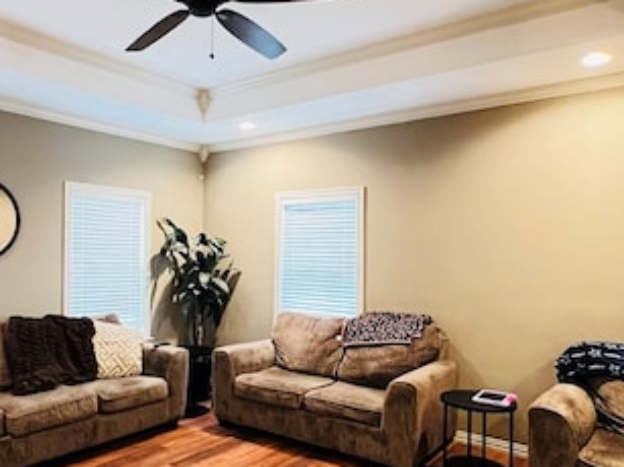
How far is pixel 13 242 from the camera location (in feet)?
14.0

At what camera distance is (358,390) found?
4096mm

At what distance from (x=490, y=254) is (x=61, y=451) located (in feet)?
11.4

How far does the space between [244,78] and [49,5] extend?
1.83 metres

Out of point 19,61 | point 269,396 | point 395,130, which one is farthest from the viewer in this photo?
point 395,130

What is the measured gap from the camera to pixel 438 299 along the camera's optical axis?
464 cm

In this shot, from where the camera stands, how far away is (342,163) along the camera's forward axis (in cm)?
518

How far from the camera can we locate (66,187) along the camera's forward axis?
4705 mm

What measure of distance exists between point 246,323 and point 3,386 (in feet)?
8.29

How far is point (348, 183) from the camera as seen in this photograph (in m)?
5.13

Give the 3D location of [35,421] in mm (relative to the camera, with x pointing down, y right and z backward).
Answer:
(1236, -1823, -3321)

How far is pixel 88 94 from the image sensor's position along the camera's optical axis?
4.04 meters

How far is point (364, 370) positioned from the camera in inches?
169

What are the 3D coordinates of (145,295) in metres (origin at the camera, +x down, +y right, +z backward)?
(0.65, -1.75, -5.44)

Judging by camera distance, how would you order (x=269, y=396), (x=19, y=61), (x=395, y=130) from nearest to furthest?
(x=19, y=61) < (x=269, y=396) < (x=395, y=130)

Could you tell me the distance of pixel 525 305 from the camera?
4.29m

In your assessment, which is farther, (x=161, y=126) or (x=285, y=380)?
(x=161, y=126)

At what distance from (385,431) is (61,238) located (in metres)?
3.18

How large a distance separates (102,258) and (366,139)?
2731mm

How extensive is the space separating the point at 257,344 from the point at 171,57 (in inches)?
98.4

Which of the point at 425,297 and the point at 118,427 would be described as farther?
the point at 425,297

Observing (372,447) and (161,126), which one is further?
(161,126)

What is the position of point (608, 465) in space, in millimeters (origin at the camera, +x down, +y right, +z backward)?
(1204, 1492, -2990)
